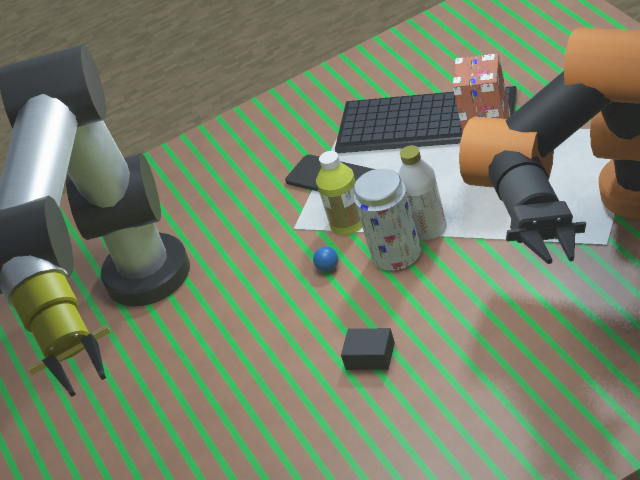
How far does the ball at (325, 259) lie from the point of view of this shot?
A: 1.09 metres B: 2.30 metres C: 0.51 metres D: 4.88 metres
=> B: 2.30 metres
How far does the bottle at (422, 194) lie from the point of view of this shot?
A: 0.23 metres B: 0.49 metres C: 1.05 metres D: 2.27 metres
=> D: 2.27 metres
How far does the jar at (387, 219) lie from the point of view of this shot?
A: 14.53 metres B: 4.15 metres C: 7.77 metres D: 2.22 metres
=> D: 2.22 metres
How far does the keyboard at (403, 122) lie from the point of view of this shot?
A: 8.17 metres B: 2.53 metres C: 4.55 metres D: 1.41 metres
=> B: 2.53 metres
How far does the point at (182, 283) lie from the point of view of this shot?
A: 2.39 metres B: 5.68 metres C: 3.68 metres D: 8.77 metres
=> A: 2.39 metres
